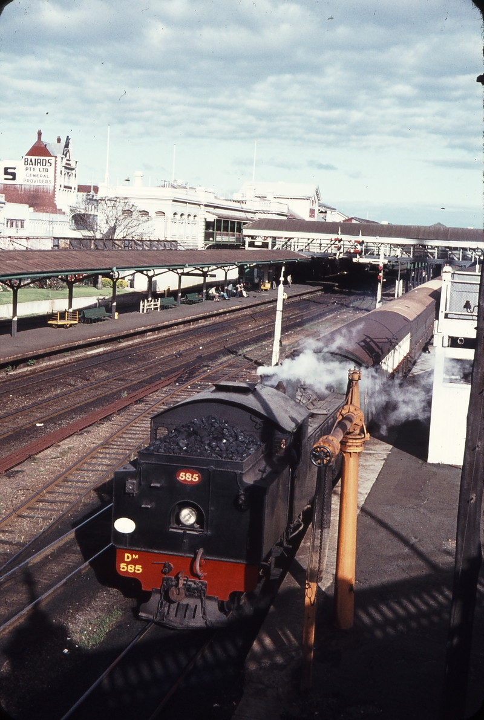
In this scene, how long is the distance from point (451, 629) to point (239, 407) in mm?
3705

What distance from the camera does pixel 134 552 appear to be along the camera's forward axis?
8.07m

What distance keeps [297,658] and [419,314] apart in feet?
64.3

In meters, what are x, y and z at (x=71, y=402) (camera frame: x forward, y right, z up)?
(20.45, -5.42, -1.34)

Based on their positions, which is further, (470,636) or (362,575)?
(362,575)

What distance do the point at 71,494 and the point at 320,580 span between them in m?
5.71

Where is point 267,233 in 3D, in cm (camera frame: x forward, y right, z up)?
(6725, 268, 1317)

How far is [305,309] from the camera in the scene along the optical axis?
49.4m

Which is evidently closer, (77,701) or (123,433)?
(77,701)

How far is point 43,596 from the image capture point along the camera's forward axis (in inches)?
351

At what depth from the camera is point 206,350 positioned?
101 feet

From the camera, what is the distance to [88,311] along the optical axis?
35.5m

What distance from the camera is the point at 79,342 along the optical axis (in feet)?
94.2

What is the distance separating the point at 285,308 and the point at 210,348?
18418 mm

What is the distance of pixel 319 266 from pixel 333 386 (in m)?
65.4

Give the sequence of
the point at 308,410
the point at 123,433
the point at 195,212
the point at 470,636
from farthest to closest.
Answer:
the point at 195,212 > the point at 123,433 > the point at 308,410 > the point at 470,636

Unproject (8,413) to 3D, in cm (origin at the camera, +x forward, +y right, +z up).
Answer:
(1877, -680, -155)

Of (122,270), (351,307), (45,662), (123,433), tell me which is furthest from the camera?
(351,307)

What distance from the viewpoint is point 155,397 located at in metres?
21.5

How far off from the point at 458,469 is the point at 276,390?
777cm

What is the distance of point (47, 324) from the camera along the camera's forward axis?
111ft

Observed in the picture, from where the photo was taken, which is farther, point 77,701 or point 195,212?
point 195,212

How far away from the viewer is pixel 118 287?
5416 cm
